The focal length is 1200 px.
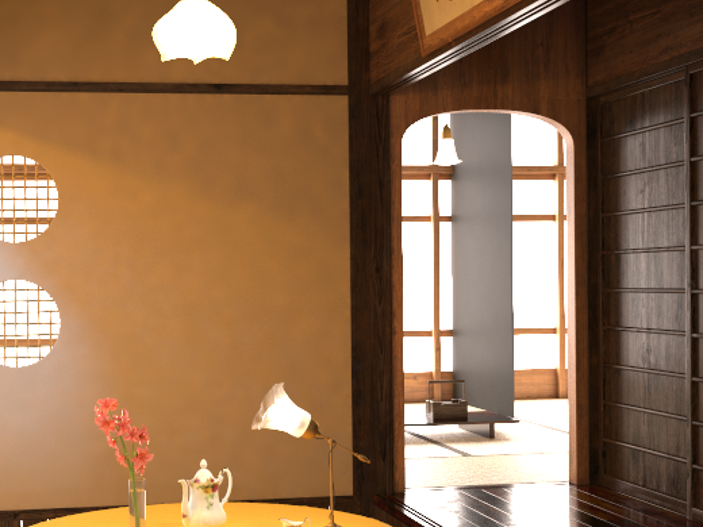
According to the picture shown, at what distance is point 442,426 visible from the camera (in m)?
8.84

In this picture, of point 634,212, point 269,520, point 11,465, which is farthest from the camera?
point 634,212

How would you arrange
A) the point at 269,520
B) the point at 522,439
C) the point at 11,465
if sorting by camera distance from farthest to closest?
1. the point at 522,439
2. the point at 11,465
3. the point at 269,520

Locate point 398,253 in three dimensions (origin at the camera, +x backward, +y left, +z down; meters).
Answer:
(-6.09, -0.23, -0.05)

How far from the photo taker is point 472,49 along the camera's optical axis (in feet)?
16.1

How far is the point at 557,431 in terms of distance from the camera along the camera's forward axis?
335 inches

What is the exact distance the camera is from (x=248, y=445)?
5875 mm

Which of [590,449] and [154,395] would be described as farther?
[590,449]

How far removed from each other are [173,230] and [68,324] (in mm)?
687

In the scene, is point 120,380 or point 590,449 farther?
point 590,449

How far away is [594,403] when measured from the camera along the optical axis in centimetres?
635

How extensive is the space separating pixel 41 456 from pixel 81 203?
1.23 m

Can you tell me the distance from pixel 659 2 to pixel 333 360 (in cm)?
226

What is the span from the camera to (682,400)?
5.61 metres

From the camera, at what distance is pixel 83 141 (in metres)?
5.69

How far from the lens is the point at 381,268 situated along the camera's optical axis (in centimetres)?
606

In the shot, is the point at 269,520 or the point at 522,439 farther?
the point at 522,439

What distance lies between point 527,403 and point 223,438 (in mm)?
5092

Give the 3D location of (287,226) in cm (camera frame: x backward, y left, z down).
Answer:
(-595, 32, -18)

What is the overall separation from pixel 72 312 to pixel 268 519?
1.98 meters

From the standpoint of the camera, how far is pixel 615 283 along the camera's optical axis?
6.21 metres

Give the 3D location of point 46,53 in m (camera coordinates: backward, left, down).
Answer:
(-5.65, 1.46, -1.01)

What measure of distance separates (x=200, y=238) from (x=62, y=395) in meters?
1.01
